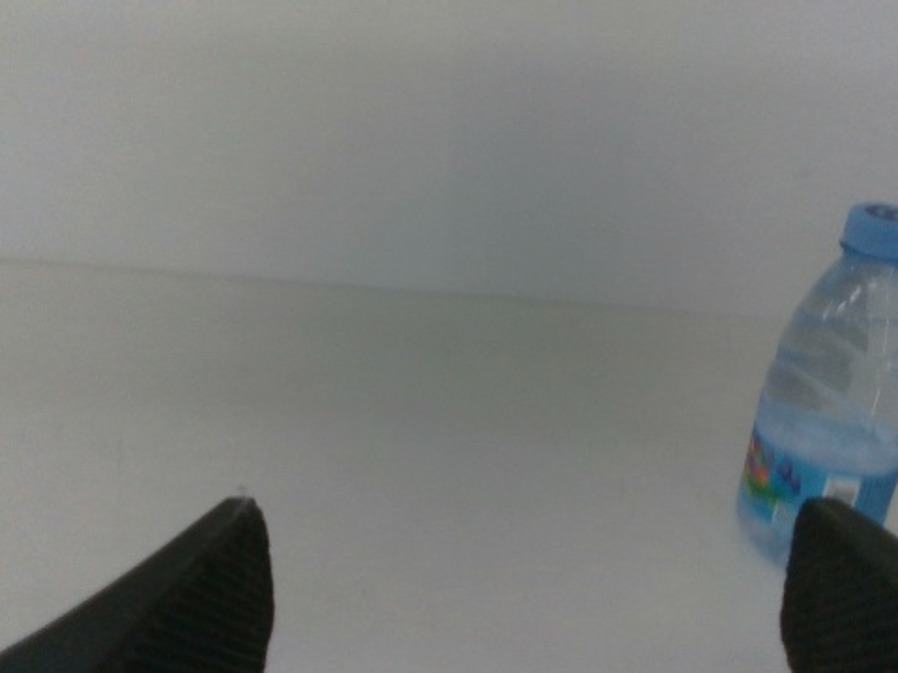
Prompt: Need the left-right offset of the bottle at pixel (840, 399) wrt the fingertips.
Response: 14.4 cm right

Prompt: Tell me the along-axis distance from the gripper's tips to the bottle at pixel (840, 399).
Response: 22.8 cm

